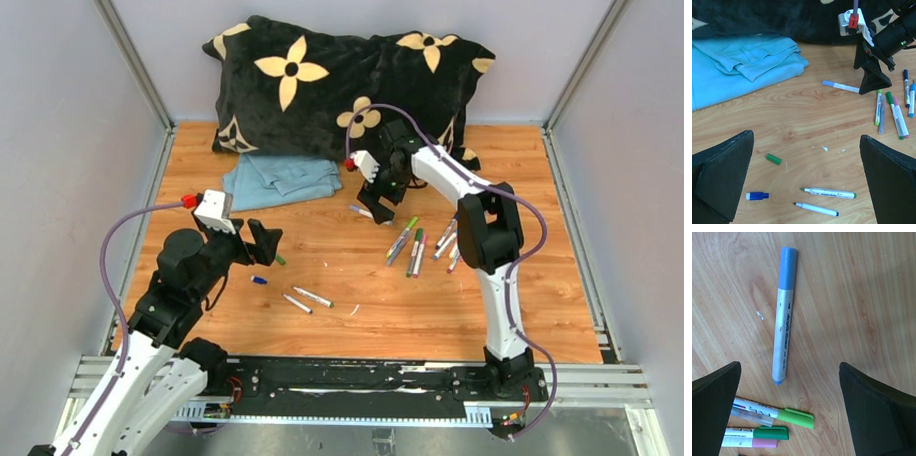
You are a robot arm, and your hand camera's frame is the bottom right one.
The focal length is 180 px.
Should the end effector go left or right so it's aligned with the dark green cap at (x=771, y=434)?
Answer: left
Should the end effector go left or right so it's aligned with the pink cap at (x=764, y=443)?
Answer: left
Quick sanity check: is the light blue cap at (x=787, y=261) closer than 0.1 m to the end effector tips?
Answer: yes
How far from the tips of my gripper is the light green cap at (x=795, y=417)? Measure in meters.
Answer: 0.080
